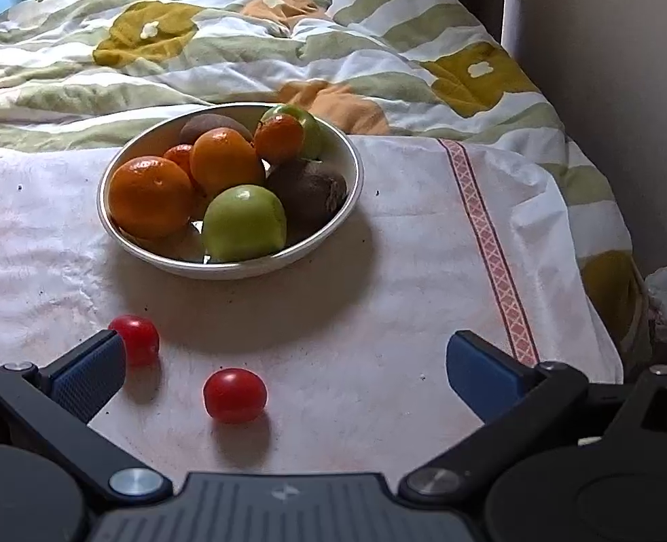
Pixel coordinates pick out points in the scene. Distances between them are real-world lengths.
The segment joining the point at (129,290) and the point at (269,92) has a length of 60.8 centimetres.
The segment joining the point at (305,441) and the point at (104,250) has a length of 21.1 centimetres.
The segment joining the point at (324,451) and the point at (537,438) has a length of 20.7 centimetres.
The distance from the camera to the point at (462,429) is 27.2 centimetres.
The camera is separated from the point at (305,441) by 26.7 centimetres.
